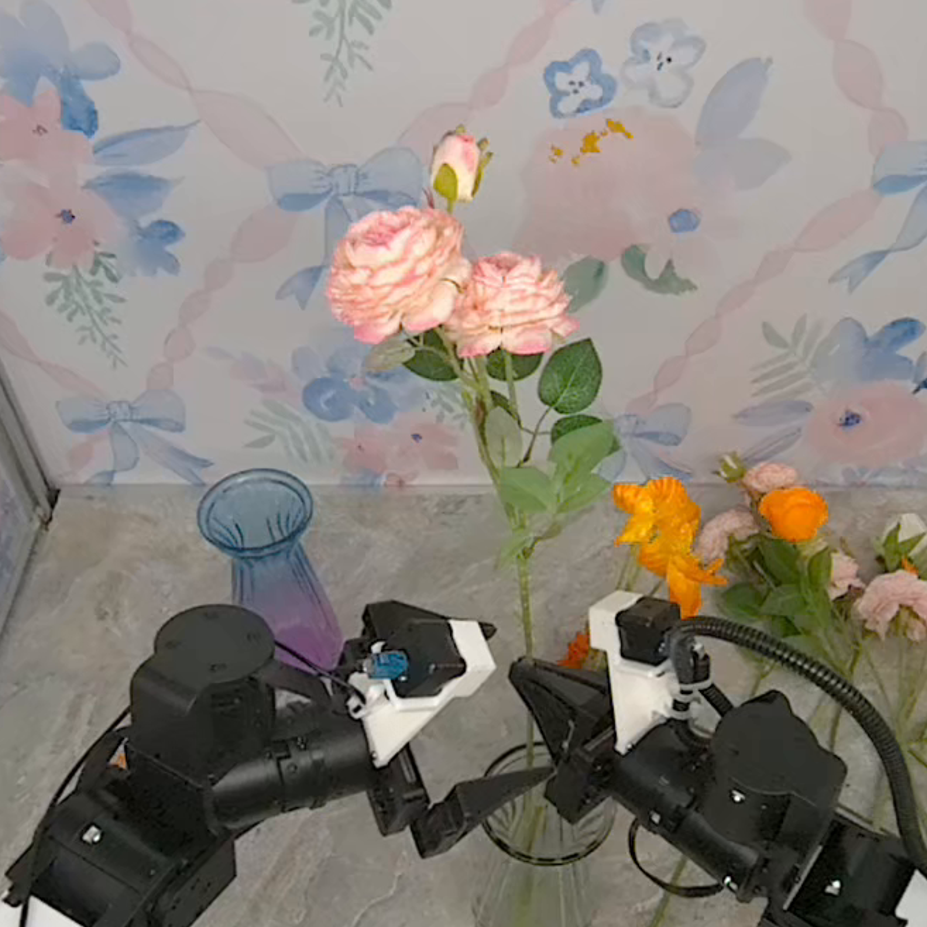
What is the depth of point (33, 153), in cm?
94.9
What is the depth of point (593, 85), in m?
0.917
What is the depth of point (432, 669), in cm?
50.8
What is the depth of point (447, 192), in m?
0.524
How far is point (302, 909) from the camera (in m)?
0.920
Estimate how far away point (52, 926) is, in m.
0.475
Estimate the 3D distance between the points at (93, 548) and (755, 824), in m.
0.873
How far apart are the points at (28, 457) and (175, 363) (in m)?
0.222
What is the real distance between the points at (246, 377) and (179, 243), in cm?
16.5
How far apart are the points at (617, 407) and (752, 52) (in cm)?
38.8
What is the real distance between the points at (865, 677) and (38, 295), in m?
0.918
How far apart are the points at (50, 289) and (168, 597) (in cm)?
33.3
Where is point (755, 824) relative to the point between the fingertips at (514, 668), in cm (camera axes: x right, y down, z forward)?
12.5, 7.5, -14.7
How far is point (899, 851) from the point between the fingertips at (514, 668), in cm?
26.3
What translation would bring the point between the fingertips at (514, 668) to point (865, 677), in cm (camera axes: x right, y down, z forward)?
36.4, 3.2, 34.9
